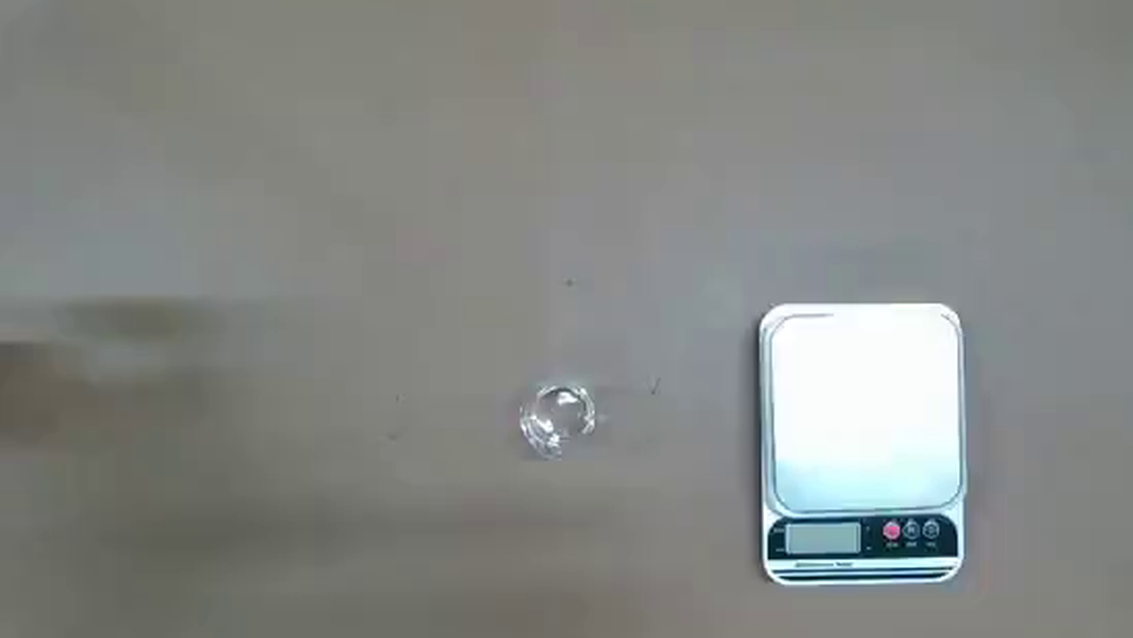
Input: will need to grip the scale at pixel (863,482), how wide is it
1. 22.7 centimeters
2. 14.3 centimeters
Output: 2.
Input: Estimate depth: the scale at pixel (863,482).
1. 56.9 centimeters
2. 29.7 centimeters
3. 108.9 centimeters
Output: 1.
